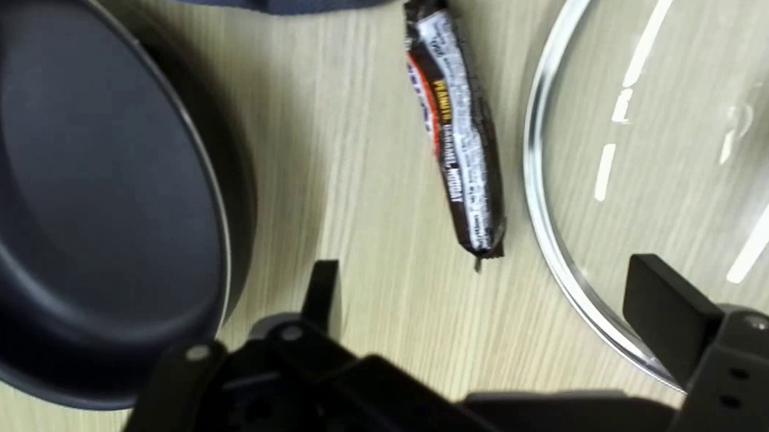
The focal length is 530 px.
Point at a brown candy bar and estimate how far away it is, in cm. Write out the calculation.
Location: (459, 125)
Opposite edges: (427, 132), (489, 114)
Span in pixels = sqrt((489 - 427)^2 + (132 - 114)^2) = 65 px
True span: about 3.2 cm
Depth = focal length * true span / span in pixels = 530 * 3.2 / 65 = 26.1 cm
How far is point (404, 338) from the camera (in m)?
0.336
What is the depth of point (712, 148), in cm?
25.2
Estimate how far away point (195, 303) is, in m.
0.359
